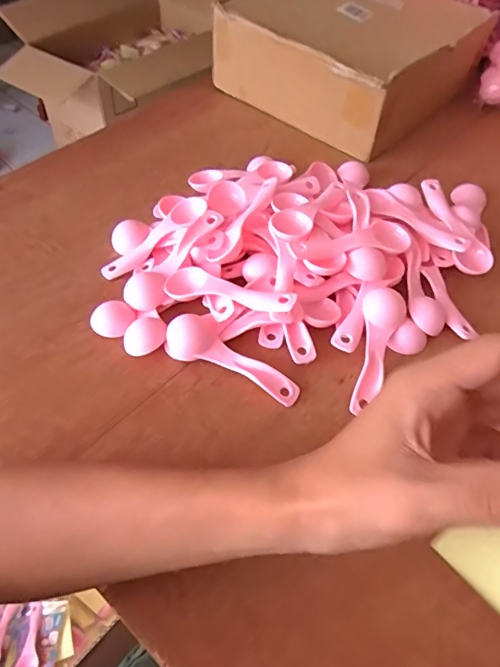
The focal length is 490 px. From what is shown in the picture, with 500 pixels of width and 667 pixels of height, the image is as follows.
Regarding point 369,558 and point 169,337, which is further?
point 169,337

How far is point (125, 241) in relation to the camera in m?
0.46

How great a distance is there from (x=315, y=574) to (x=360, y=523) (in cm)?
12.1

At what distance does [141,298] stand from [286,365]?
0.13 m

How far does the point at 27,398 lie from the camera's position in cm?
36.3

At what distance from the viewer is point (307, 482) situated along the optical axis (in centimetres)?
21.1

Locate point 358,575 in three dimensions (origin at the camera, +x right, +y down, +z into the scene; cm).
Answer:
(6.4, 14.2, 29.1)

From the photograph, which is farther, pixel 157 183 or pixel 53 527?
pixel 157 183

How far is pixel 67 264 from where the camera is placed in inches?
17.89

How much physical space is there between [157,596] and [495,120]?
676 mm

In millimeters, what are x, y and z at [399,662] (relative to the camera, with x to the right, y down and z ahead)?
(80, 177, 265)

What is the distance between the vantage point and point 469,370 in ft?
0.66

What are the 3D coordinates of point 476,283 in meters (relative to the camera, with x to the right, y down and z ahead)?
(0.207, -0.046, 0.452)

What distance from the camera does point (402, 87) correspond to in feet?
1.71

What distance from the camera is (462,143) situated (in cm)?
60.4

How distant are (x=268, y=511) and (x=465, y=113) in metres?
0.64

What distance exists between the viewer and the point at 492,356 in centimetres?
19.9

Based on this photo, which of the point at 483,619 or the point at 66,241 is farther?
the point at 66,241

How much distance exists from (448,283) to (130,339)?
284 mm

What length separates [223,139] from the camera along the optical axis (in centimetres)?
61.7

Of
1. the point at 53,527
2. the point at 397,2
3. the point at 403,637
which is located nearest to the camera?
the point at 53,527

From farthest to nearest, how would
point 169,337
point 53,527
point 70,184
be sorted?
point 70,184 > point 169,337 > point 53,527

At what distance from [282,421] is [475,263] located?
231mm
